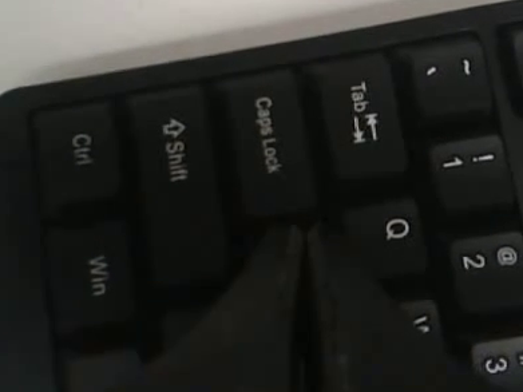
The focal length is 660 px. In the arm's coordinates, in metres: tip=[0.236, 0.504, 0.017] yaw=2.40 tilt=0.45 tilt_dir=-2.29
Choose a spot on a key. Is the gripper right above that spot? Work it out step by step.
Key: at (355, 90)
Where the gripper would land: (301, 287)
Offset right in the image ≈ 0.010 m
Offset up in the image ≈ 0.041 m
Image right, in the arm's axes = (cos(yaw), sin(yaw)) = (cos(2.40), sin(2.40)) = (-0.737, 0.675)
Image up, in the arm's axes = (-sin(yaw), cos(yaw)) = (-0.675, -0.737)
Move = offset right * image right + offset up * image up = 0.010 * (-0.737, 0.675) + 0.041 * (-0.675, -0.737) = (-0.035, -0.023) m
Goal = tip + move = (0.236, 0.504) + (-0.035, -0.023) = (0.201, 0.481) m
Length of the move = sqrt((-0.035)^2 + (-0.023)^2) = 0.042 m
Lined up (within 0.02 m)? 0.042 >= 0.02, so no
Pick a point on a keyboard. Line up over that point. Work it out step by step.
Keyboard: at (476, 143)
Where the gripper would land: (301, 287)
Offset right in the image ≈ 0.034 m
Offset up in the image ≈ 0.031 m
Image right, in the arm's axes = (cos(yaw), sin(yaw)) = (cos(2.40), sin(2.40)) = (-0.737, 0.675)
Image up, in the arm's axes = (-sin(yaw), cos(yaw)) = (-0.675, -0.737)
Move = offset right * image right + offset up * image up = 0.034 * (-0.737, 0.675) + 0.031 * (-0.675, -0.737) = (-0.046, 0.000) m
Goal = tip + move = (0.236, 0.504) + (-0.046, 0.000) = (0.190, 0.504) m
Length of the move = sqrt((-0.046)^2 + 0.000^2) = 0.046 m
Already lined up (within 0.02 m)? 0.046 >= 0.02, so no
